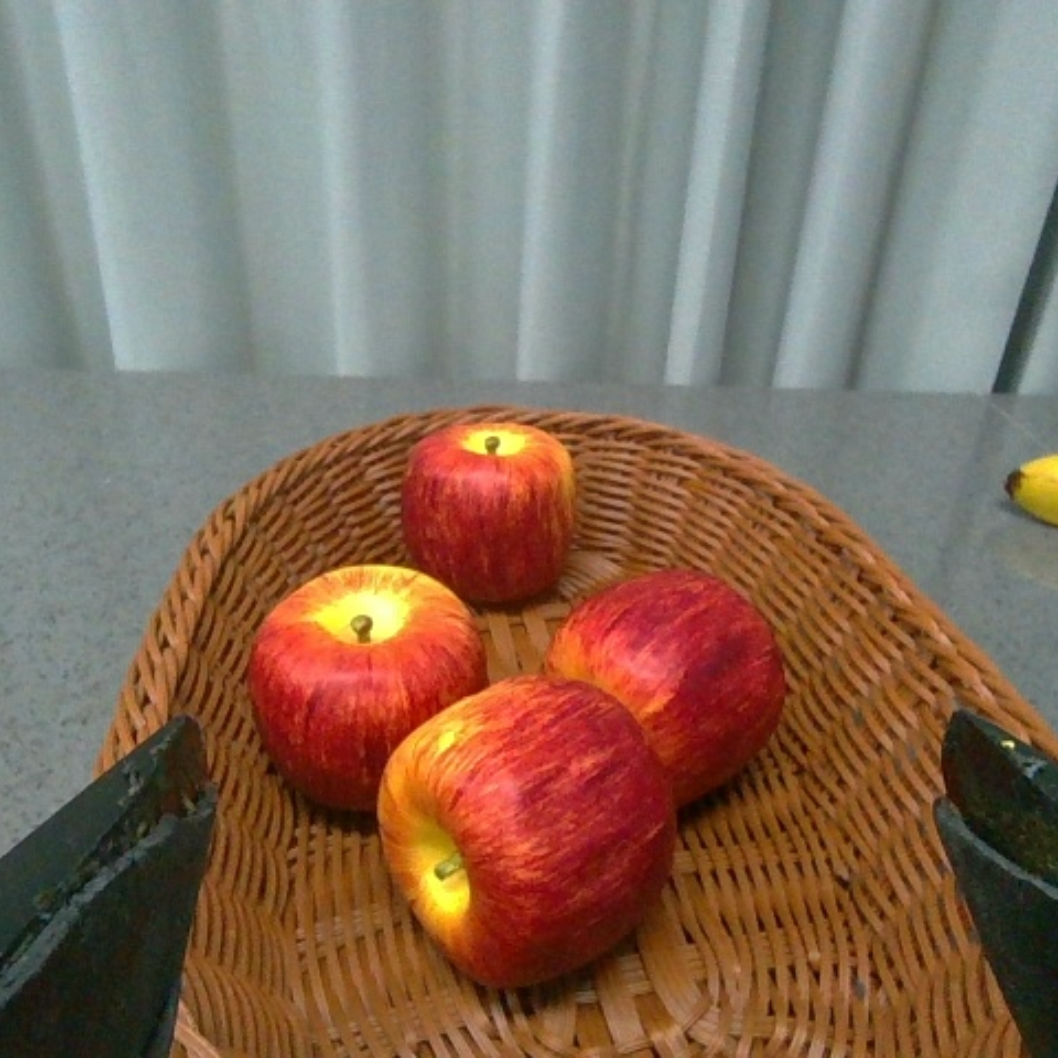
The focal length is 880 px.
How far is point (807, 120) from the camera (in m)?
0.581
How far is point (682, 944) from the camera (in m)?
0.232
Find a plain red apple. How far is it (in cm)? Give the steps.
Location: (527, 814)
Opposite edges: (458, 701), (603, 954)
Size in the image = √((603 − 458)² + (954 − 701)²) = 292 px
Physical size ≈ 6.7 cm
Depth = focal length × physical size / size in the image = 880 × 6.7 / 292 = 20.2 cm
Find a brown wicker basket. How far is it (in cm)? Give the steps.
Location: (805, 931)
Opposite edges: (109, 732), (1052, 732)
Size in the image = 1052 − 109 = 943 px
Physical size ≈ 24.1 cm
Depth = focal length × physical size / size in the image = 880 × 24.1 / 943 = 22.5 cm
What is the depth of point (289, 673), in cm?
24.0
